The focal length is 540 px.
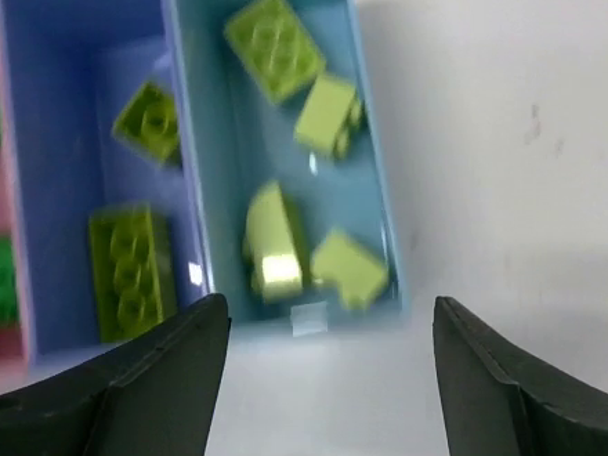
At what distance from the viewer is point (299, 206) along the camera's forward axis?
0.276 meters

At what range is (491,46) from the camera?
0.900 feet

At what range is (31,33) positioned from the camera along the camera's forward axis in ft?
0.839

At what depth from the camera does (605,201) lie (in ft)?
0.837

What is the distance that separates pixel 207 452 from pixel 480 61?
0.242m

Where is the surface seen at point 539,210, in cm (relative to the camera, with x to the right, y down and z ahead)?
(11.7, -0.9, 26.0)

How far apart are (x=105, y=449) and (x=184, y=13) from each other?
0.650 feet

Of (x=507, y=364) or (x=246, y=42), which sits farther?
(x=246, y=42)

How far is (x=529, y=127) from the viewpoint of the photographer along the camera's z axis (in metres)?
0.266

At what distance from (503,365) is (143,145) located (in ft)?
0.726

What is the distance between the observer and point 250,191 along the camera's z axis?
0.280 metres

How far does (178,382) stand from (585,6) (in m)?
0.274

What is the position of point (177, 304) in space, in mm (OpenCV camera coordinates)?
(-64, 39, 280)

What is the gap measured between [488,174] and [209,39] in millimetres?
152

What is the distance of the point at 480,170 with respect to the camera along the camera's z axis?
10.53 inches

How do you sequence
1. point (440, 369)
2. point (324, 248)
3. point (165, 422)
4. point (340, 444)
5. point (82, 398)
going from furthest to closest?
point (340, 444), point (324, 248), point (440, 369), point (165, 422), point (82, 398)

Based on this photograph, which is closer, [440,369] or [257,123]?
[440,369]

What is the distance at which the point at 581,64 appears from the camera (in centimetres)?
26.5

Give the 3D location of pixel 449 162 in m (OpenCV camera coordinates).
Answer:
(0.074, -0.033, 0.270)

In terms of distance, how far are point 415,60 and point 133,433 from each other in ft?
0.792

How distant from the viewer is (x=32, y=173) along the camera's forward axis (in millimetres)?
239

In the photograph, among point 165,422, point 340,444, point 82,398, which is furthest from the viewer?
point 340,444

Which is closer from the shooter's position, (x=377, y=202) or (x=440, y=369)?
(x=440, y=369)
